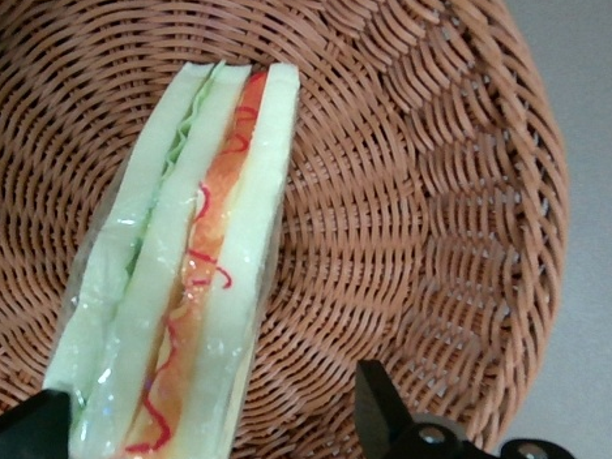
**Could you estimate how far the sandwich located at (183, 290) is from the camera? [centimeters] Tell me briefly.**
From where the picture was taken, the sandwich located at (183, 290) is about 14.5 cm away.

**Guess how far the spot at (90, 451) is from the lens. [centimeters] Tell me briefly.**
In this image, the depth of the spot at (90, 451) is roughly 13.0 cm.

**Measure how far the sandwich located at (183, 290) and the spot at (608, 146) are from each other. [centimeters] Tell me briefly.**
The Euclidean distance from the sandwich located at (183, 290) to the spot at (608, 146) measures 20.3 cm.

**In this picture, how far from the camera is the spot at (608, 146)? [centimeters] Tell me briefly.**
The spot at (608, 146) is at a depth of 23.7 cm.

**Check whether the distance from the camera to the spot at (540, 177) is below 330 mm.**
yes

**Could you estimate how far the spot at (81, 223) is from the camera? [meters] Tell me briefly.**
The camera sees the spot at (81, 223) at a depth of 0.220 m.

